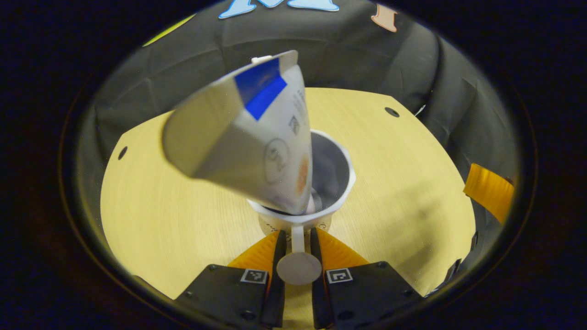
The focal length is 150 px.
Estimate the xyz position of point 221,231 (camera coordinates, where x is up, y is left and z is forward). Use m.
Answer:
(-0.094, 0.095, 0.157)

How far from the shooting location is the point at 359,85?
43.9 cm

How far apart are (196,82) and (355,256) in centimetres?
60.3

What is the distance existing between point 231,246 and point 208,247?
0.113ft

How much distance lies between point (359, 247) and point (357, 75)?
58.0 cm

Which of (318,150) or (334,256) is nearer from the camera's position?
(334,256)

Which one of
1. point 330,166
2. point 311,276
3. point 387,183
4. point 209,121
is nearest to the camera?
point 209,121

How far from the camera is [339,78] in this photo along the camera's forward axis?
0.42 m

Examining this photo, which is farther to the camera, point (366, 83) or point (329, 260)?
point (366, 83)

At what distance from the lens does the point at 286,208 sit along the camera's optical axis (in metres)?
0.09

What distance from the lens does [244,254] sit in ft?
0.28

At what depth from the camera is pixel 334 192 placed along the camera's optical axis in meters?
0.14

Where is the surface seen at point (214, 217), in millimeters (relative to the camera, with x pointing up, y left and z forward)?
(-76, 107, 168)

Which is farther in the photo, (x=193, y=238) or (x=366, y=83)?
(x=366, y=83)

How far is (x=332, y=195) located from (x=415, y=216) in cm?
17.9

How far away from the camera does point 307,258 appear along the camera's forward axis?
77 millimetres

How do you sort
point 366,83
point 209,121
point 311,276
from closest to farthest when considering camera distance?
point 209,121 < point 311,276 < point 366,83

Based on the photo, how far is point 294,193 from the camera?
8.7 cm

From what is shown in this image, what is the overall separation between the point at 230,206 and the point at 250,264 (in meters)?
0.12

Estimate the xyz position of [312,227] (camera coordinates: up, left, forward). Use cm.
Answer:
(-6.0, -1.6, 12.0)

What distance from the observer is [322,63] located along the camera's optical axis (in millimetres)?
360

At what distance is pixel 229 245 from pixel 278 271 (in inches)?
4.47

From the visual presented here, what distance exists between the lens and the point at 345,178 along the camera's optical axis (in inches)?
4.63
